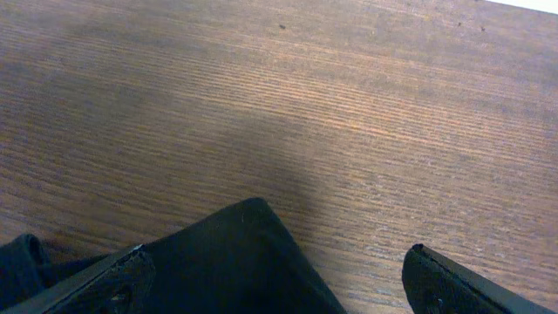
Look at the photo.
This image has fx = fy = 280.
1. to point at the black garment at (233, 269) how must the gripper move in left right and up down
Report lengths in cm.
left by 2.0 and down by 3.2
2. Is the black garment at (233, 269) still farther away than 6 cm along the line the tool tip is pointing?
no
